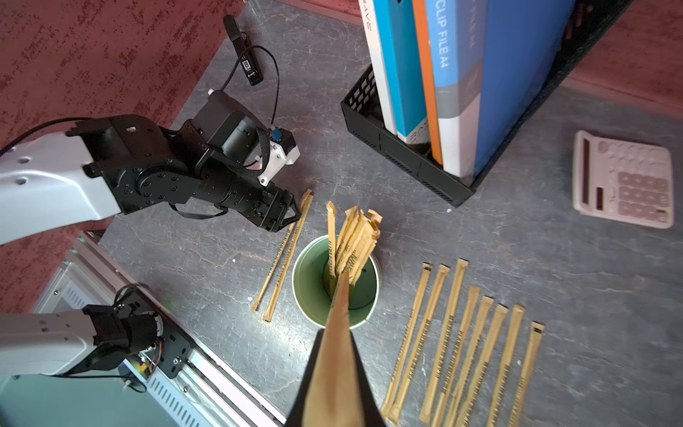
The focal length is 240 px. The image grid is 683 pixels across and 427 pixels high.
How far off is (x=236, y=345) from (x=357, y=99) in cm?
48.4

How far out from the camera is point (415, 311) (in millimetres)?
399

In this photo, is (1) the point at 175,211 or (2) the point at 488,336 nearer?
(2) the point at 488,336

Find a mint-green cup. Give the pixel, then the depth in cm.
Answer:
(308, 274), 33.5 cm

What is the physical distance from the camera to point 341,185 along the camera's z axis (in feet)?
1.56

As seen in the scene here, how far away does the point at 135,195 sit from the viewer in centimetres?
23.0

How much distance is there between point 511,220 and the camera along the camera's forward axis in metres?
0.40

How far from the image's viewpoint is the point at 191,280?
498 millimetres

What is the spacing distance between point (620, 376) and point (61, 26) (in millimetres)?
1028

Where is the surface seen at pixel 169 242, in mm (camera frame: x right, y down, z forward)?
(-367, 68, 526)

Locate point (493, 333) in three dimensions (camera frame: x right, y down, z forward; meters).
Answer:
(0.243, 0.180, 0.372)

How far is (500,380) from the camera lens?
35.9cm

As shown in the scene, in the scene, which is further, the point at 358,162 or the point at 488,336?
the point at 358,162

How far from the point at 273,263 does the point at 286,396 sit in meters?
0.21

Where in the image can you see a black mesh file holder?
(399, 148)

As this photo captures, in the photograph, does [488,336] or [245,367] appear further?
[245,367]

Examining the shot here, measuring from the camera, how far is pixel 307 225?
0.47 meters

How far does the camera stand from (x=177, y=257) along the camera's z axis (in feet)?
1.69

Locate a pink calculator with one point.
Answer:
(625, 180)

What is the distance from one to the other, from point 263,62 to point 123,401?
2.402 feet
